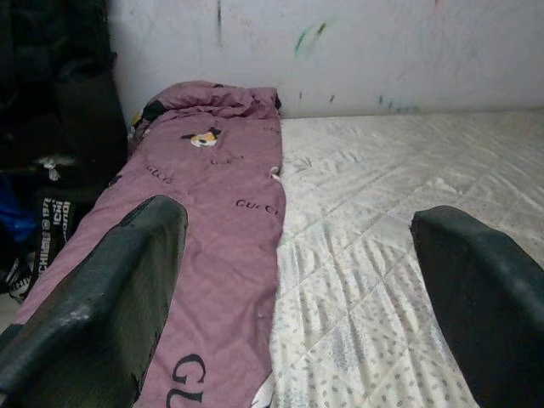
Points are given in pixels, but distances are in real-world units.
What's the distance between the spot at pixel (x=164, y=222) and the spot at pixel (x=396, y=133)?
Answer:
Around 1188 millimeters.
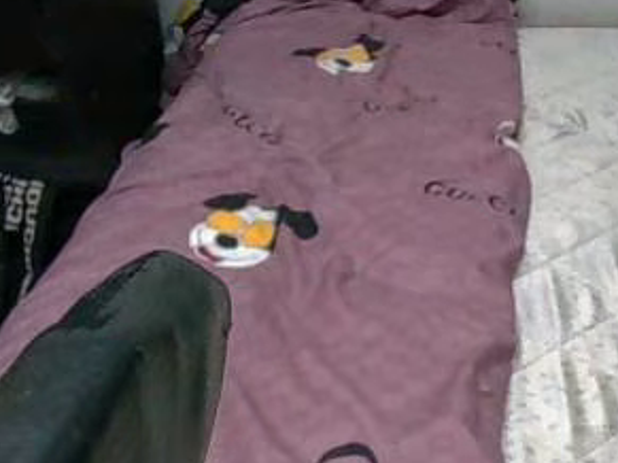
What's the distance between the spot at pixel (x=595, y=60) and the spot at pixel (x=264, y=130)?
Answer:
Around 545 millimeters.
